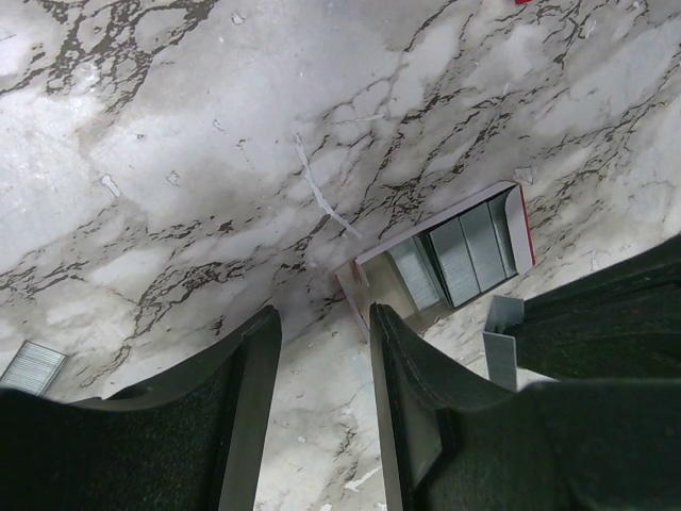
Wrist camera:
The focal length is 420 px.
viewer distance to the loose staple strip at (34, 364) - 0.130 meters
the surface at (288, 272) observed depth - 0.147 meters
3D dist the surface at (375, 249) to the loose staple strip at (34, 364) - 0.118 meters
the surface at (434, 154) distance to camera - 0.149 meters
farther from camera (the surface at (294, 305) vs the surface at (178, 408)) - the surface at (294, 305)
